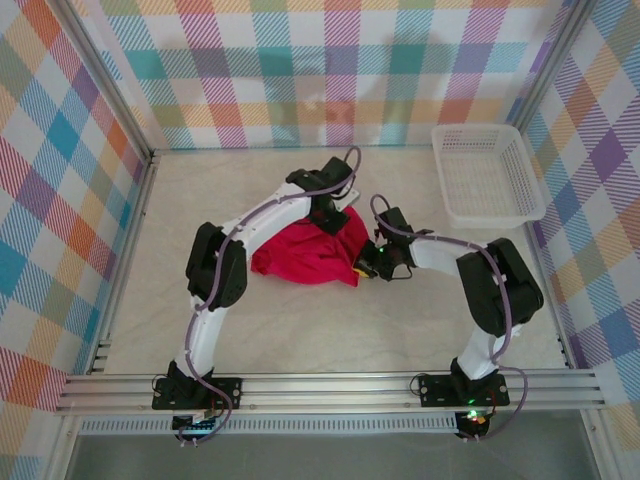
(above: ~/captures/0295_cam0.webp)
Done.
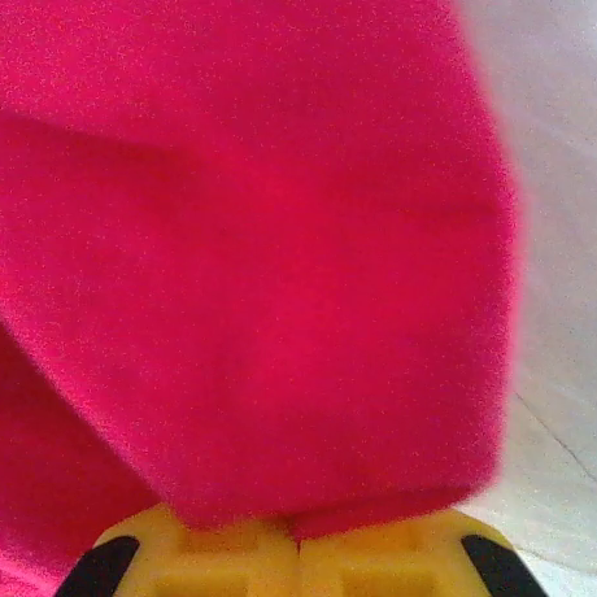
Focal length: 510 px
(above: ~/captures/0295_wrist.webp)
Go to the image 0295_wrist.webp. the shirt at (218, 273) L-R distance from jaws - Left: 11 millimeters.
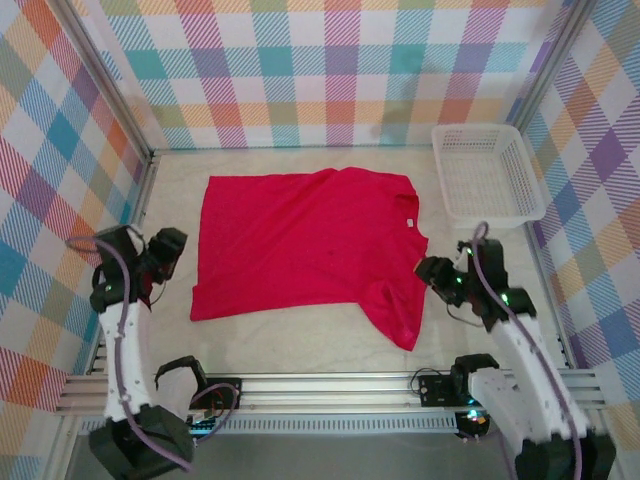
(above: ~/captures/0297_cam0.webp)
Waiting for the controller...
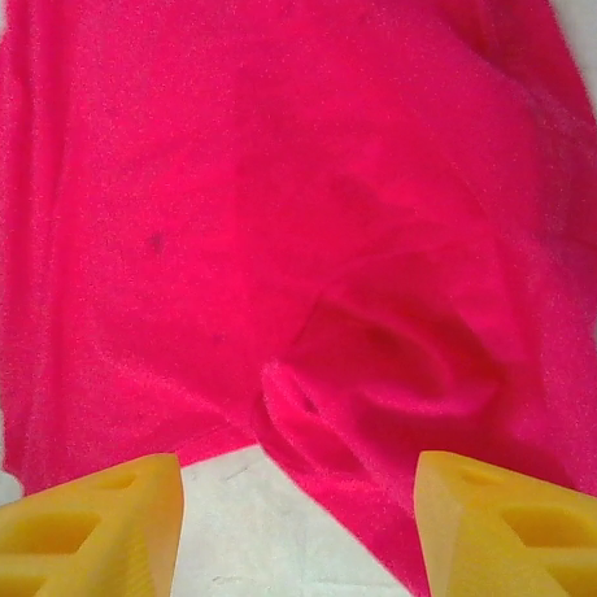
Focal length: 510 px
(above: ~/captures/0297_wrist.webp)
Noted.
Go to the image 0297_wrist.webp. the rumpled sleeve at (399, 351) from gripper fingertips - 130 millimeters.
